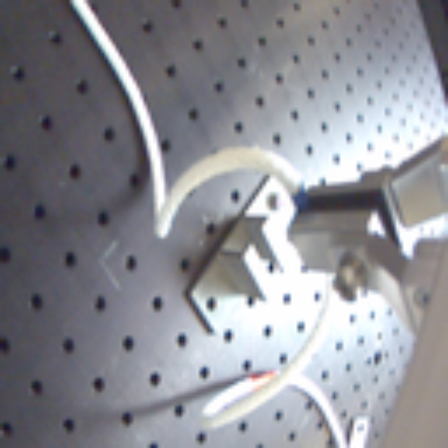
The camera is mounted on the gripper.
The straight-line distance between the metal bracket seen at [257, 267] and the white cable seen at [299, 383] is 9.7 cm.
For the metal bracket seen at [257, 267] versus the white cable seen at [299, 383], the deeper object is the white cable.
